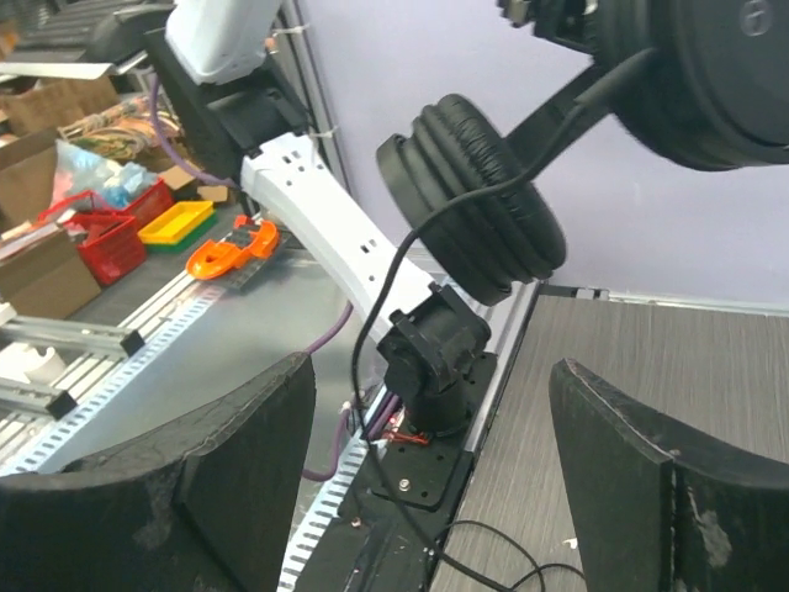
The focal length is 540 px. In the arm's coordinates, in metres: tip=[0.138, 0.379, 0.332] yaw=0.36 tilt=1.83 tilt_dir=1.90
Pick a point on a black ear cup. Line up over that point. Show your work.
Black ear cup: pixel (757, 64)
Going straight down, the gripper lands: below the picture
Offset right in the picture ≈ 0.128 m
Offset up in the picture ≈ 0.102 m
Picture right, in the arm's axes = (cos(yaw), sin(yaw)) = (cos(0.36), sin(0.36)) = (0.936, 0.352)
Picture up, in the arm's axes = (-sin(yaw), cos(yaw)) = (-0.352, 0.936)
Move = offset right × picture right + offset up × picture up = 0.128 × (0.936, 0.352) + 0.102 × (-0.352, 0.936) = (0.084, 0.141) m
New position = tip + move = (0.138, 0.379) + (0.084, 0.141) = (0.222, 0.520) m
Length of the move = √(0.084² + 0.141²) = 0.164 m
Lined up before moving (within 0.02 m)? 0.164 ≥ 0.02, so no
